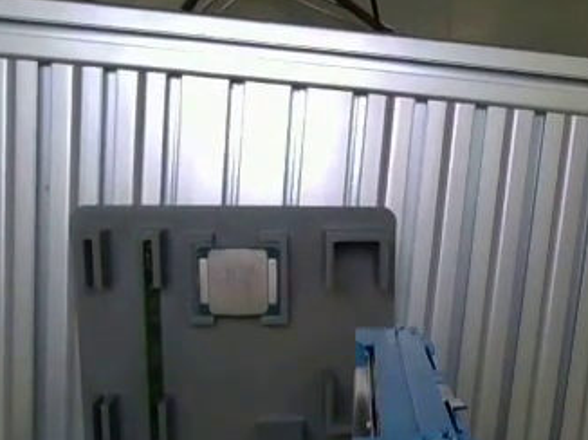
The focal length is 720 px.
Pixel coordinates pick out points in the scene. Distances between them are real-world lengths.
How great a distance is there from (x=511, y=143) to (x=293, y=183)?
0.481 ft

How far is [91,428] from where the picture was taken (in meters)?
0.45

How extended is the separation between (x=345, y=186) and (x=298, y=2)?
0.71m

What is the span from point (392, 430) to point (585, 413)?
38.4 cm

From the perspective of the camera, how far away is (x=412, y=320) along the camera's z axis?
1.552ft

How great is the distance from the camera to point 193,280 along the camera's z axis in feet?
1.50

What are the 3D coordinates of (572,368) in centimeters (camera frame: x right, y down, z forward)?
(19.4, 10.3, 47.5)

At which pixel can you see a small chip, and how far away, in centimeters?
(233,282), 45.1 centimeters

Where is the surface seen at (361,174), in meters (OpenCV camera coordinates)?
(0.045, -0.029, 0.469)

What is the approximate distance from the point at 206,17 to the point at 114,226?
14.2cm

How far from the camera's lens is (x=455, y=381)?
18.79 inches

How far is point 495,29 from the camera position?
1263mm

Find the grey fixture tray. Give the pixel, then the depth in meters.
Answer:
(229, 406), 0.471 meters

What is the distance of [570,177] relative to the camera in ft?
1.54

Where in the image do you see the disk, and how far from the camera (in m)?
(399, 406), 0.170 m

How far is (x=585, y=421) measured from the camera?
1.571ft

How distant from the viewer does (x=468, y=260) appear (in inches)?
18.65
